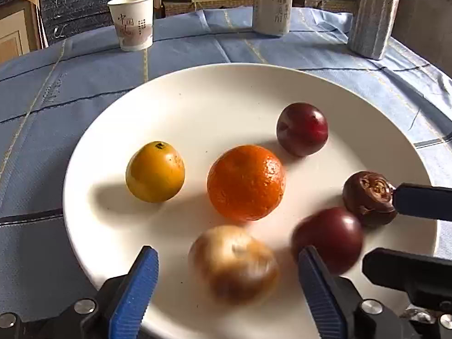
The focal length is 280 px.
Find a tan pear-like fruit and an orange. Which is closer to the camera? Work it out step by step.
Tan pear-like fruit: pixel (233, 264), depth ≈ 11.9 cm
Orange: pixel (246, 182), depth ≈ 15.1 cm
Comparison: 11.9 < 15.1
Closer: tan pear-like fruit
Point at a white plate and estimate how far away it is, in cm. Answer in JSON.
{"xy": [405, 136], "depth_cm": 19.8}
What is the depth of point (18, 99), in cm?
30.4
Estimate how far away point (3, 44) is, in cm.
79.3
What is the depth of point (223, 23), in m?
0.463
